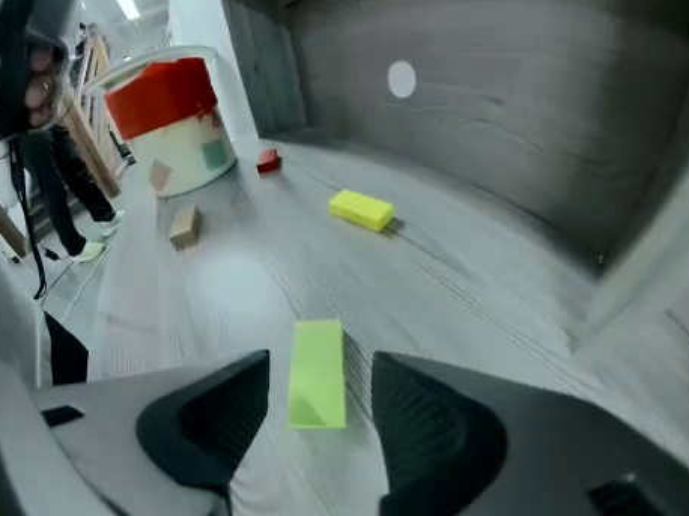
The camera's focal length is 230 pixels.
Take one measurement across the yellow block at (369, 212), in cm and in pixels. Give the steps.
Actual span ≈ 6.8 cm
Endpoints: (331, 198), (392, 221)
Span in the image = √((392 − 331)² + (221 − 198)²) = 65 px
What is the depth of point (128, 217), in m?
0.33
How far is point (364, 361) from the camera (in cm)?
12.7
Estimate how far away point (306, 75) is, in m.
0.44
